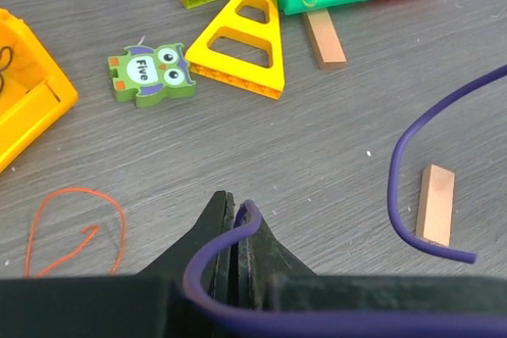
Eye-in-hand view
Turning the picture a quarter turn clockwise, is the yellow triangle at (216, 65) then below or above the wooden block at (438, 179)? Above.
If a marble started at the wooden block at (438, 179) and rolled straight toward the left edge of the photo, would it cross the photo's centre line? Yes.
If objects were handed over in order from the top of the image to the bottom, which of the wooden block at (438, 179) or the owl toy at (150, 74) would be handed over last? The wooden block.
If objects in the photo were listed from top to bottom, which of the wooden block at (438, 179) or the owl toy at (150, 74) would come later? The wooden block.
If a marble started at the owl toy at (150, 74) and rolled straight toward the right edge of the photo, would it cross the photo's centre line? Yes.
